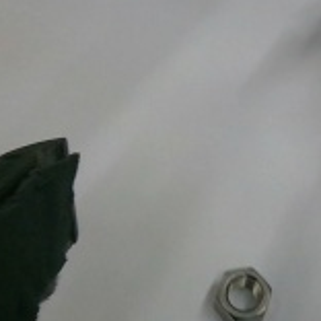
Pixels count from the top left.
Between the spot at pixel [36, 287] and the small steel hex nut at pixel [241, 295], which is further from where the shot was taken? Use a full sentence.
Depth comparison of the small steel hex nut at pixel [241, 295] and the spot at pixel [36, 287]: the farther is the small steel hex nut at pixel [241, 295].
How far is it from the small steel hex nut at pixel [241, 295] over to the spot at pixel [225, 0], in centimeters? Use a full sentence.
The straight-line distance between the small steel hex nut at pixel [241, 295] and the spot at pixel [225, 0] is 20.8 centimeters.
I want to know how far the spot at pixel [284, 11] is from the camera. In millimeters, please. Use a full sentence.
In this image, the depth of the spot at pixel [284, 11] is roughly 301 millimeters.
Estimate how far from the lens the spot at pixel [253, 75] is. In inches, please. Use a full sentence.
The depth of the spot at pixel [253, 75] is 10.4 inches.
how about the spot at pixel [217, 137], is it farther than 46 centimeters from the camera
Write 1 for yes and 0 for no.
0
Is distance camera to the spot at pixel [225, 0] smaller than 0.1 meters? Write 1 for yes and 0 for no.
0
